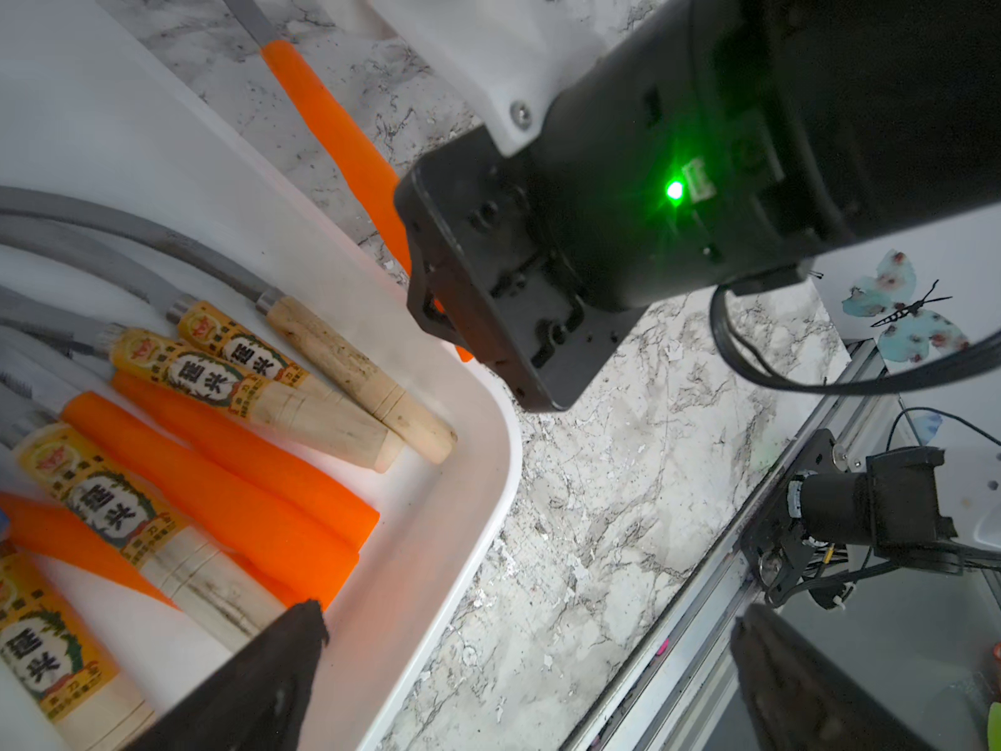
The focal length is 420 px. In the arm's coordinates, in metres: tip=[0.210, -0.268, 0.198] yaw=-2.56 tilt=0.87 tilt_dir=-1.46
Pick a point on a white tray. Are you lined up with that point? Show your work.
White tray: at (50, 105)
Going straight down, the gripper lands at: (374, 552)
Offset right in the picture ≈ -0.186 m
Offset up in the picture ≈ 0.217 m
Picture right, in the arm's axes = (cos(yaw), sin(yaw)) = (cos(-2.56), sin(-2.56)) = (-0.836, -0.549)
Picture up, in the arm's axes = (-sin(yaw), cos(yaw)) = (0.549, -0.836)
Move = offset right × picture right + offset up × picture up = -0.186 × (-0.836, -0.549) + 0.217 × (0.549, -0.836) = (0.275, -0.079) m
New position = tip + move = (0.210, -0.268) + (0.275, -0.079) = (0.485, -0.347) m
Length of the move = √(0.275² + (-0.079)²) = 0.286 m
Lined up (within 0.02 m)? 0.286 ≥ 0.02, so no
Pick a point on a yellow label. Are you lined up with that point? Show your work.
Yellow label: at (112, 502)
Going straight down, the gripper lands at: (374, 552)
Offset right in the picture ≈ -0.117 m
Offset up in the picture ≈ 0.026 m
Picture right, in the arm's axes = (cos(yaw), sin(yaw)) = (cos(-2.56), sin(-2.56)) = (-0.836, -0.549)
Picture up, in the arm's axes = (-sin(yaw), cos(yaw)) = (0.549, -0.836)
Move = offset right × picture right + offset up × picture up = -0.117 × (-0.836, -0.549) + 0.026 × (0.549, -0.836) = (0.112, 0.042) m
New position = tip + move = (0.210, -0.268) + (0.112, 0.042) = (0.322, -0.226) m
Length of the move = √(0.112² + 0.042²) = 0.120 m
Lined up (within 0.02 m)? 0.120 ≥ 0.02, so no
